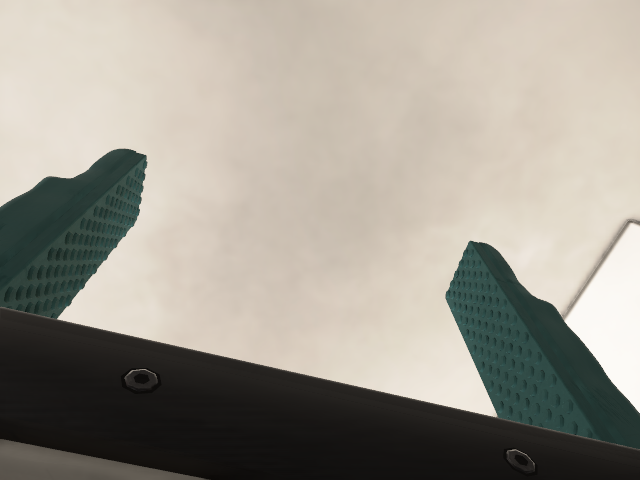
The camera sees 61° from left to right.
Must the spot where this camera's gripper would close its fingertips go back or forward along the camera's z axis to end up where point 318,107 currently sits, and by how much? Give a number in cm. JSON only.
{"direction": "forward", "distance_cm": 15.0}

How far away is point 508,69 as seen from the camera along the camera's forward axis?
0.328 m

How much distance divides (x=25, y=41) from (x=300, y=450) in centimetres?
33.9

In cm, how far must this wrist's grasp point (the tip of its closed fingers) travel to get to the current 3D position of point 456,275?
5.5

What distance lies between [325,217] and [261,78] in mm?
99

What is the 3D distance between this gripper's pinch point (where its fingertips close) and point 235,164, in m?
0.178

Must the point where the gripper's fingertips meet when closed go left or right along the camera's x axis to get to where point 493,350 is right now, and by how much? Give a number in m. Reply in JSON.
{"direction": "right", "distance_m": 0.053}

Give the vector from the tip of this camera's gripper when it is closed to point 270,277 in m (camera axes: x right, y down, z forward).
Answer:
(-0.030, 0.030, 0.198)

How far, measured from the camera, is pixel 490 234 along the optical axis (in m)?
0.371

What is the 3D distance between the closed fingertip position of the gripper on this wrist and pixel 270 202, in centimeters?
17.9

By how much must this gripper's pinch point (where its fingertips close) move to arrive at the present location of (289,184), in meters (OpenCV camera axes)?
(-0.015, -0.033, 0.170)

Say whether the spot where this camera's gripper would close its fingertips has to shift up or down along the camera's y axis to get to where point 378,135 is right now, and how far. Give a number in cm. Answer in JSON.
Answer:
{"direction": "up", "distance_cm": 6.3}

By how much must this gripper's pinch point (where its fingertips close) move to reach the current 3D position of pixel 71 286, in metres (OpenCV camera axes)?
(-0.054, 0.014, -0.057)

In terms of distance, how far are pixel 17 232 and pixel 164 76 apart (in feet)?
0.795

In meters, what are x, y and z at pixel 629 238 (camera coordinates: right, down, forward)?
(0.210, -0.001, 0.368)

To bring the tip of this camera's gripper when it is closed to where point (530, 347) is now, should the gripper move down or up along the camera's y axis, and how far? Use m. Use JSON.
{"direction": "down", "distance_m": 0.030}

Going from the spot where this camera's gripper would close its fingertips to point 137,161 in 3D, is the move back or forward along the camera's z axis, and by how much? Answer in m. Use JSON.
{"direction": "back", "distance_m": 0.020}

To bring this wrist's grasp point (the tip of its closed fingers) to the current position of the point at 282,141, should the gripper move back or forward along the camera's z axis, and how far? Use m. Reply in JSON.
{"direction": "forward", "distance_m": 0.159}

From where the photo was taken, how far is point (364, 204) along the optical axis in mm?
362

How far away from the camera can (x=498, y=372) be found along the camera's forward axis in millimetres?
144
